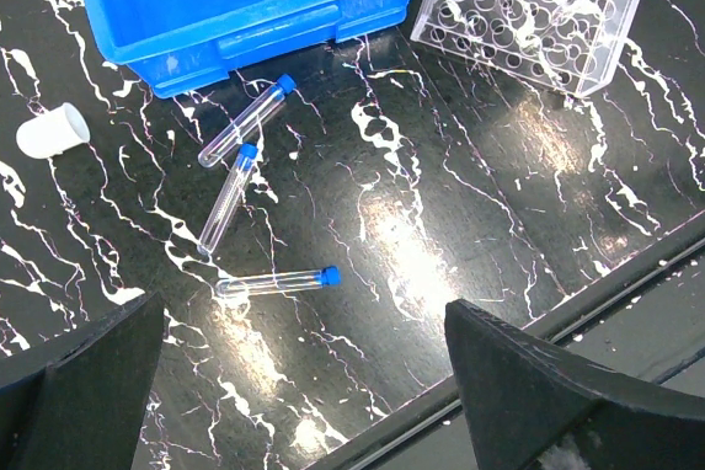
If x were measured rightward from the left edge, which of the small white cap at (x=58, y=129) and the image centre would have the higher x, the object or the centre?
A: the object
B: the centre
B: the centre
Should an alarm that triggers when the small white cap at (x=58, y=129) is right of the gripper in the camera view stay silent?
A: no
B: yes
B: yes
